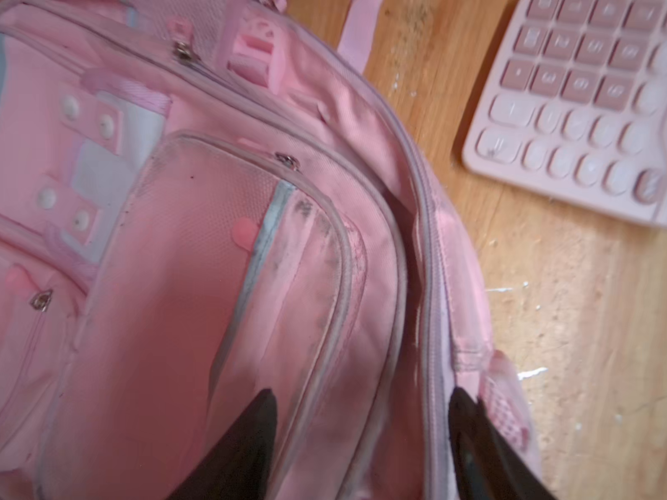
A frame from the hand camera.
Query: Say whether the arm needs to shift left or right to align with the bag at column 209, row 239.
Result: left
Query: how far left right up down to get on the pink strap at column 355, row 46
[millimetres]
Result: left 0mm, up 115mm
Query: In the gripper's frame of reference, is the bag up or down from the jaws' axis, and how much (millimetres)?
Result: up 20mm
